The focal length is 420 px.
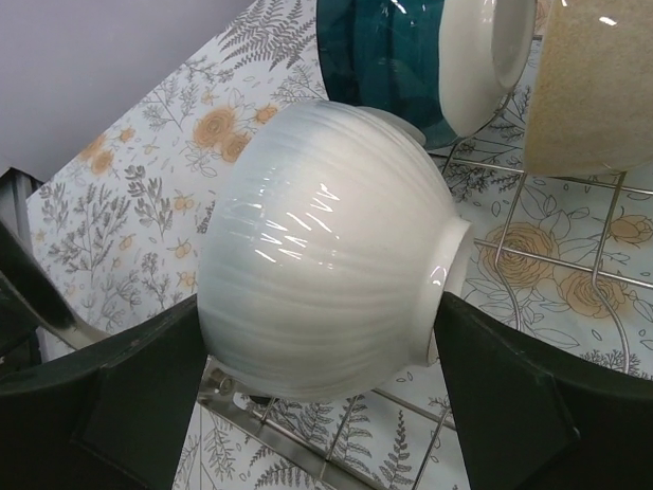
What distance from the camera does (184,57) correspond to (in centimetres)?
48.2

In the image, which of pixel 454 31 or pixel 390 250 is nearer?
pixel 390 250

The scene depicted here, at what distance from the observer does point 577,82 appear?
0.421ft

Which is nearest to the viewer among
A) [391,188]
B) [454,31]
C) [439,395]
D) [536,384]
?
[536,384]

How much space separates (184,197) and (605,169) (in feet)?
1.00

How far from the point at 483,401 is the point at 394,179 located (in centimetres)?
6.6

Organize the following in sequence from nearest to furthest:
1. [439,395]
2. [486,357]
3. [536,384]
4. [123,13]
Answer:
[536,384]
[486,357]
[439,395]
[123,13]

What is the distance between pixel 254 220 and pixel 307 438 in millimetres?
170

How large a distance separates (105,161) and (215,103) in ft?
0.45

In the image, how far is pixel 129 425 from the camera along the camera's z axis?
0.09 m

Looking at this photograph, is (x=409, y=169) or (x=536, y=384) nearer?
(x=536, y=384)

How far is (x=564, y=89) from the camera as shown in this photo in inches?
5.16

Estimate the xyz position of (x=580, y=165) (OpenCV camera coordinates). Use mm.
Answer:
(96, -30, 156)

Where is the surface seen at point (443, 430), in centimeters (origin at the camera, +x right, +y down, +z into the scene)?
(6.1, 9.5, 21.2)

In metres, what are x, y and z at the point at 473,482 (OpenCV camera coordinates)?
(0.040, 0.064, 0.111)

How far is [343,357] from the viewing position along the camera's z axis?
0.406ft

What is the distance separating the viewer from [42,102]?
441mm

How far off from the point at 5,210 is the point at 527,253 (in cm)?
54.3

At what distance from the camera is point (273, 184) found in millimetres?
118

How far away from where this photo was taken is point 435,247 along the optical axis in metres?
0.13

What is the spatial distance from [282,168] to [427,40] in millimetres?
81

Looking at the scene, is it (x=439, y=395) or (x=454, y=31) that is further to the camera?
(x=439, y=395)

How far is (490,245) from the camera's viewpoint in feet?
0.78
